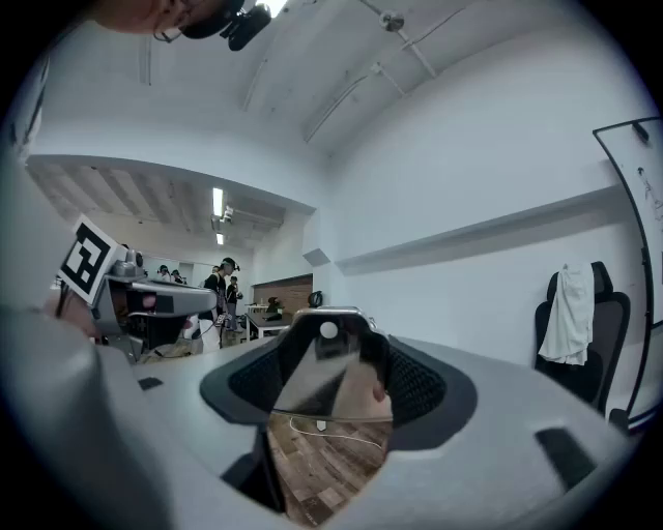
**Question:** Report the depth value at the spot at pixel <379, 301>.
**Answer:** About 1.34m

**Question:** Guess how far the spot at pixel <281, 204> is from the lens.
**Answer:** About 1.73m

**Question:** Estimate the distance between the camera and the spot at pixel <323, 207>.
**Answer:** About 1.82m

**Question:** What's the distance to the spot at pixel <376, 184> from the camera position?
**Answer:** About 1.33m

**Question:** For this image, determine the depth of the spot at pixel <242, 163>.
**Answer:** About 1.31m

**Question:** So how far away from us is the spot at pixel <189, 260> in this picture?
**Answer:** About 4.50m

